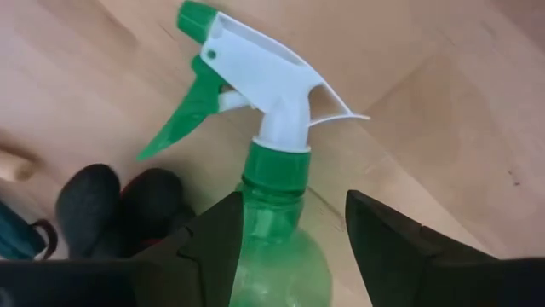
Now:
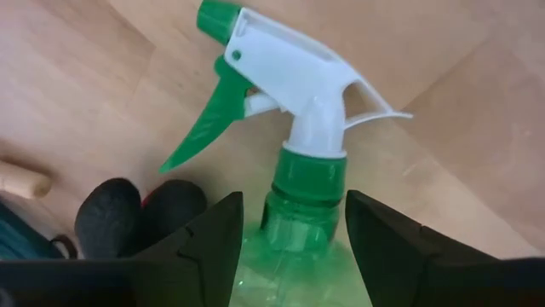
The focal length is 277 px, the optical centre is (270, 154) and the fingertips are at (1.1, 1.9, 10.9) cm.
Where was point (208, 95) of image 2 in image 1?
[185, 90]
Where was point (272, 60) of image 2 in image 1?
[244, 61]
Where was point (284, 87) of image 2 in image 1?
[256, 86]
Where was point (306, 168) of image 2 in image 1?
[273, 161]
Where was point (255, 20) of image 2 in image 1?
[231, 23]
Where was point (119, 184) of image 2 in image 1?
[99, 170]
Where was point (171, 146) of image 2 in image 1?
[150, 135]
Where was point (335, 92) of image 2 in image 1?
[301, 93]
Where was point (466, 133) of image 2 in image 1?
[419, 136]
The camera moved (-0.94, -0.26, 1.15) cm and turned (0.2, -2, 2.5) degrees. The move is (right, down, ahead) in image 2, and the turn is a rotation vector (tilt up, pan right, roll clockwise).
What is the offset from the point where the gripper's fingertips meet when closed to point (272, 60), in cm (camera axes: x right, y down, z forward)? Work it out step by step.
Match in image 1: (244, 61)
Lens distortion: small
Without the rotation = (244, 61) rotated by (-0.2, 2, -2.5) degrees = (250, 63)
Parallax in x = 250 − 272 = -22 px
Pixels from centre = 250 − 270 = -20 px
Depth = (focal length × move right − pixels from centre × move ahead) ÷ parallax = (277 × (-0.94) − (-20) × 1.15) ÷ (-22) = (-260.38 − (-23)) ÷ (-22) = -237.38 ÷ (-22) = 10.8 cm
Right of the camera = (x − centre x) × depth ÷ focal length = (272 − 270) × 10.8 ÷ 277 = 0.1 cm
Down from the camera = (y − centre y) × depth ÷ focal length = (60 − 154) × 10.8 ÷ 277 = -3.7 cm
From the fingertips = (right, down, depth) − fingertips = (0.1, -3.7, 10.8) − (1.1, 1.9, 10.9) = (-1.0, -5.6, -0.1) cm
Between the fingers? no
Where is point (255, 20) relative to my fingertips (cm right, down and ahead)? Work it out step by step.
Match in image 1: (231, 23)
Lens distortion: small
Without the rotation = (231, 23) rotated by (-0.2, 2, -2.5) degrees = (235, 26)
Parallax in x = 235 − 255 = -20 px
Pixels from centre = 235 − 270 = -35 px
Depth = (focal length × move right − pixels from centre × move ahead) ÷ parallax = (277 × (-0.94) − (-35) × 1.15) ÷ (-20) = (-260.38 − (-40.25)) ÷ (-20) = -220.13 ÷ (-20) = 11.0 cm
Right of the camera = (x − centre x) × depth ÷ focal length = (255 − 270) × 11.0 ÷ 277 = -0.6 cm
Down from the camera = (y − centre y) × depth ÷ focal length = (20 − 154) × 11.0 ÷ 277 = -5.3 cm
From the fingertips = (right, down, depth) − fingertips = (-0.6, -5.3, 11.0) − (1.1, 1.9, 10.9) = (-1.7, -7.2, 0.1) cm
Between the fingers? no
